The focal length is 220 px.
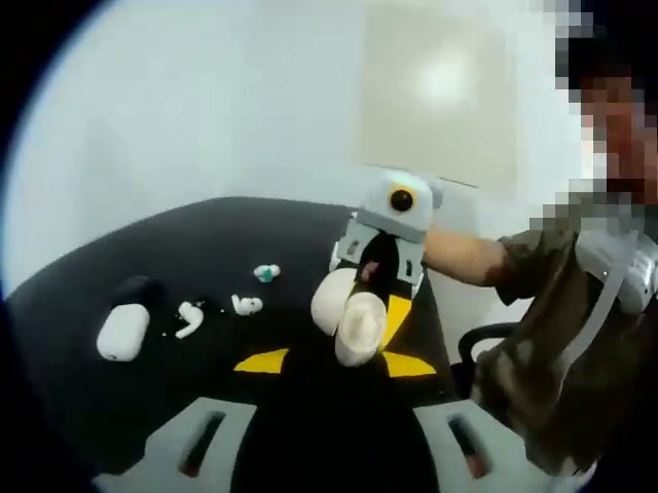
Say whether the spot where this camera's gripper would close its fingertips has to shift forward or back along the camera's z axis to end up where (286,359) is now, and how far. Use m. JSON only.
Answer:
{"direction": "back", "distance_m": 0.030}

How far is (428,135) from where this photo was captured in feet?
1.926

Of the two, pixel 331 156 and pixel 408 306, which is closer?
pixel 408 306

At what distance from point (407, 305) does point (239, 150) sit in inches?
32.72

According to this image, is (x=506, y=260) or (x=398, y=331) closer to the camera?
(x=398, y=331)

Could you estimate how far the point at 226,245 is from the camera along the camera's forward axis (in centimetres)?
30.7

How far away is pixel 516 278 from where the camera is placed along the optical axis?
0.289 metres

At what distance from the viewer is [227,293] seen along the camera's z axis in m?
0.196

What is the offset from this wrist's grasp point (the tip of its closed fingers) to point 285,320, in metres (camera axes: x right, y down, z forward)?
(-0.039, 0.005, 0.047)

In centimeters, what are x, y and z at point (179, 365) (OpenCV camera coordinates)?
(-10.6, 7.6, 10.6)

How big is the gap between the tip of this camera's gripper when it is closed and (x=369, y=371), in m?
0.035

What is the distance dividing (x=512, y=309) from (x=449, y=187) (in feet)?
2.122

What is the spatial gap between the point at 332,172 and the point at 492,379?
0.707m

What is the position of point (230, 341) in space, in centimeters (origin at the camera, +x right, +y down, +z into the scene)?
(-7.8, 6.5, 13.9)

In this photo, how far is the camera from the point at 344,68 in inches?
21.45

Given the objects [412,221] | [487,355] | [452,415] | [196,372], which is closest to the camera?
[452,415]

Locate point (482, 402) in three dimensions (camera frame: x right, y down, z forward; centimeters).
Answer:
(21.3, 21.5, 20.6)

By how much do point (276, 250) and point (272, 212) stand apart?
27.3cm

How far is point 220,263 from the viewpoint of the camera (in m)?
0.251

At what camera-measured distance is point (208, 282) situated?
0.207m

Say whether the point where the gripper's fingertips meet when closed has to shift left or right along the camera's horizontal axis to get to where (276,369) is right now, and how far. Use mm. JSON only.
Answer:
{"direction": "left", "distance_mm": 23}

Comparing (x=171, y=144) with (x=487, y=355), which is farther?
(x=171, y=144)

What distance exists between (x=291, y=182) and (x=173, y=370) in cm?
71.8

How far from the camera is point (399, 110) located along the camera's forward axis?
57.5 centimetres

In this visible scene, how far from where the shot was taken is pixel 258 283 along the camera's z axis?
0.722ft

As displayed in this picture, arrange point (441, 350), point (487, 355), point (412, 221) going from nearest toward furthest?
1. point (441, 350)
2. point (412, 221)
3. point (487, 355)

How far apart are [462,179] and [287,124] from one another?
63.1cm
